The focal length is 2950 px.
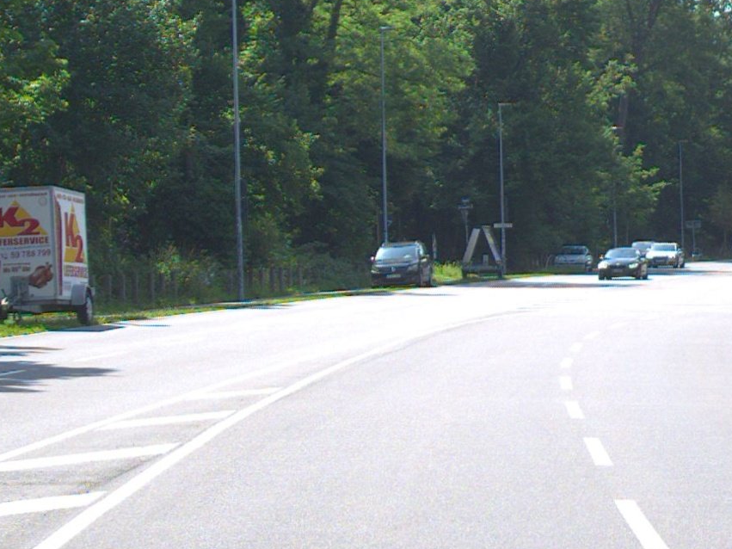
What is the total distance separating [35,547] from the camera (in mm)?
14863

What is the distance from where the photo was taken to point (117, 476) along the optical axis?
63.5 ft

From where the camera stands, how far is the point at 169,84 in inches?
2959

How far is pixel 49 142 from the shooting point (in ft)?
251

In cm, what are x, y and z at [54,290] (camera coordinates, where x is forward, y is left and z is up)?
(5268, 554, -28)

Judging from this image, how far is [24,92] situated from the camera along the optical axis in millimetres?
63497

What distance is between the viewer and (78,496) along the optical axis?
58.3 feet

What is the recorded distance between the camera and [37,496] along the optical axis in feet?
58.4

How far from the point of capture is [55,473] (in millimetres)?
19405

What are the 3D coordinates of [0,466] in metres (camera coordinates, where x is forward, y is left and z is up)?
(20.25, 2.50, -1.30)

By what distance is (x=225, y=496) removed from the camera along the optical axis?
58.6ft

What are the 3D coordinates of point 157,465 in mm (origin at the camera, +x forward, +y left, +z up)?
(20255, 1426, -1297)
